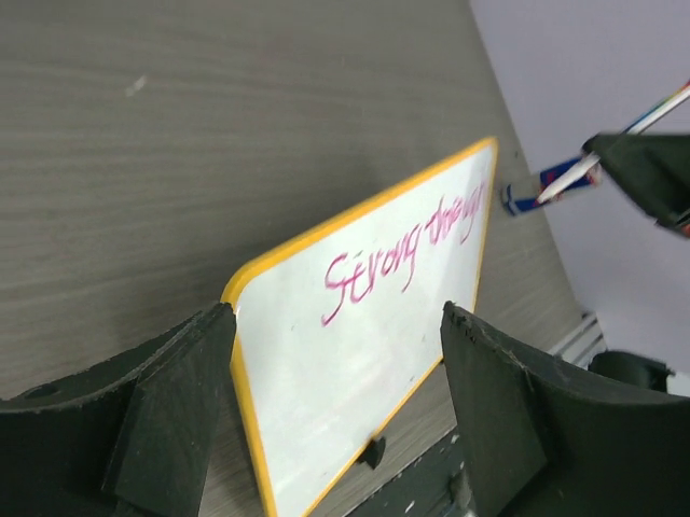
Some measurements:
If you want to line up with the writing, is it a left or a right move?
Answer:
right
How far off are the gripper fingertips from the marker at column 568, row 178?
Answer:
approx. 25.9 centimeters
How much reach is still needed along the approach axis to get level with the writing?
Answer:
approx. 7.4 centimeters
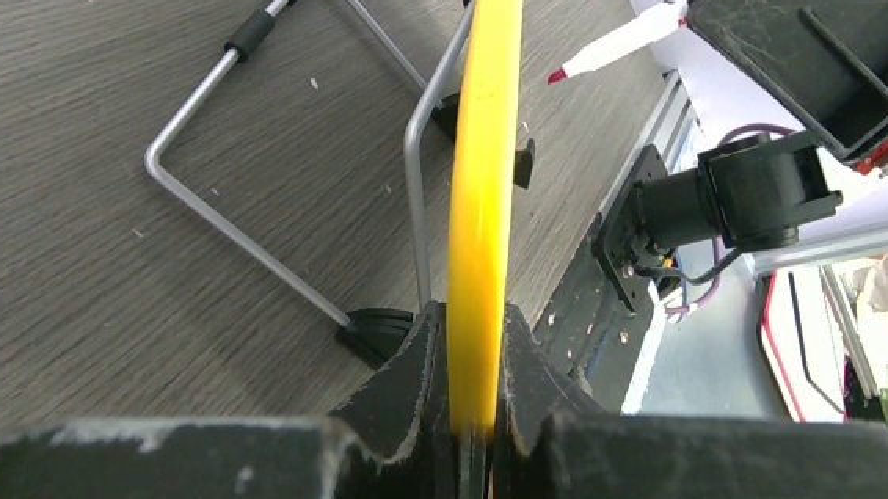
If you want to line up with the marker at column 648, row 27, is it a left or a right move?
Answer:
right
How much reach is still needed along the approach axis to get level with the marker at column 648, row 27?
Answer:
approx. 9.5 centimeters
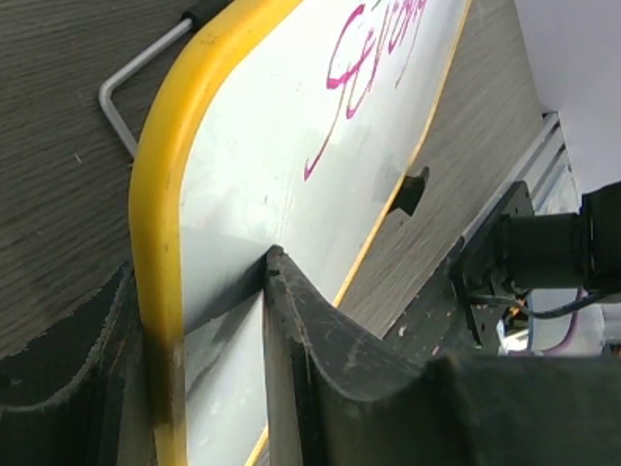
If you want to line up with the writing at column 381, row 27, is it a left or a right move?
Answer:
right
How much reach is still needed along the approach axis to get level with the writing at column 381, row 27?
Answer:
approx. 5.2 centimeters
